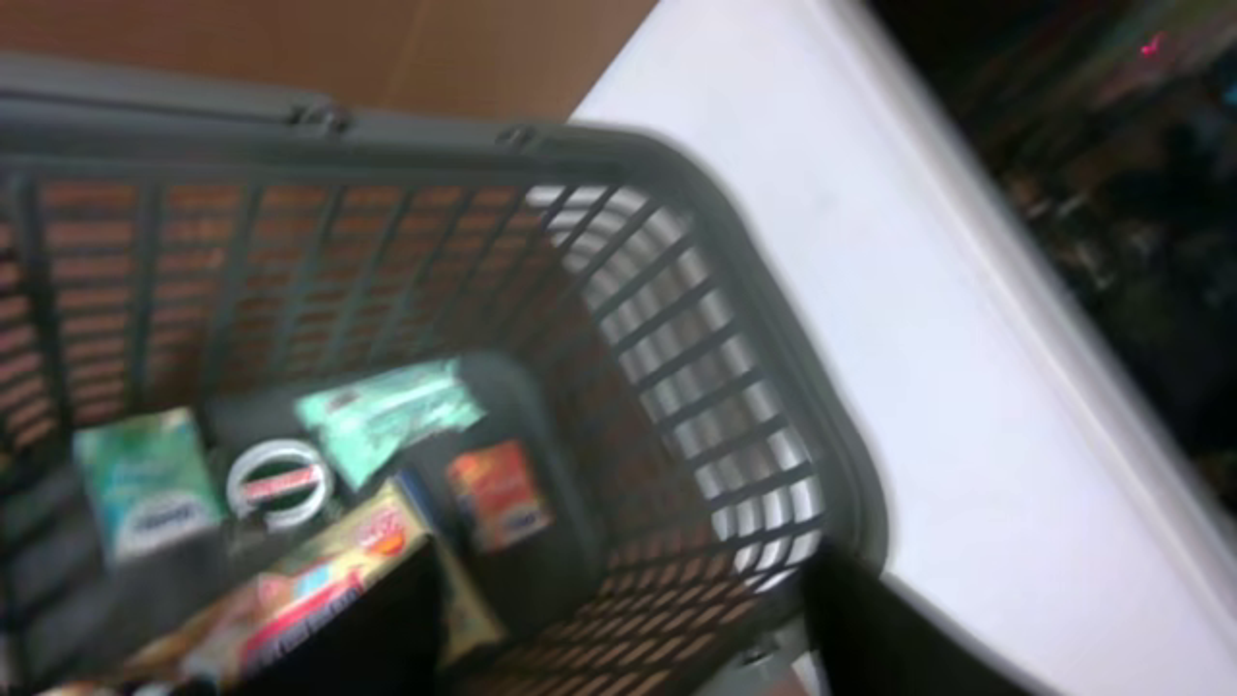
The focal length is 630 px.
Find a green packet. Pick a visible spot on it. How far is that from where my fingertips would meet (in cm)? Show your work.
Where the fingertips would meet: at (616, 571), depth ~ 9.5 cm
Green packet: at (372, 416), depth ~ 45.0 cm
Ahead = object depth - fingertip depth = 45.0 - 9.5 = 35.5 cm
Right of the fingertips ~ -17.9 cm
Down from the fingertips ~ 1.4 cm
Total distance = sqrt(ahead**2 + right**2 + down**2) = sqrt(35.5**2 + (-17.9)**2 + 1.4**2) = 39.8 cm
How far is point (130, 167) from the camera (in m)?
0.234
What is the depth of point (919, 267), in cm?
48.9
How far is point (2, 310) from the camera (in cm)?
25.6
